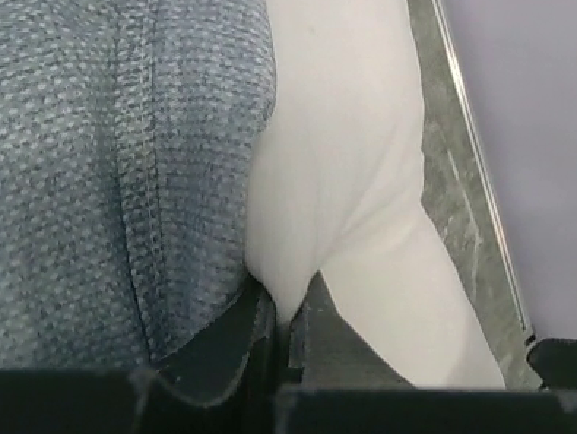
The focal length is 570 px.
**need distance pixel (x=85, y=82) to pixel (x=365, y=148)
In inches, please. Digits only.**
2.5

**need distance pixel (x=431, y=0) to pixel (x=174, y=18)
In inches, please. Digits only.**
20.3

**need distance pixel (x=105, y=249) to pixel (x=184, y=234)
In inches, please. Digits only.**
0.6

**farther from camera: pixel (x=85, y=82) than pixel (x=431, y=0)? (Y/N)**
N.

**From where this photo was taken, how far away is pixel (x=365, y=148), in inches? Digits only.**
5.4

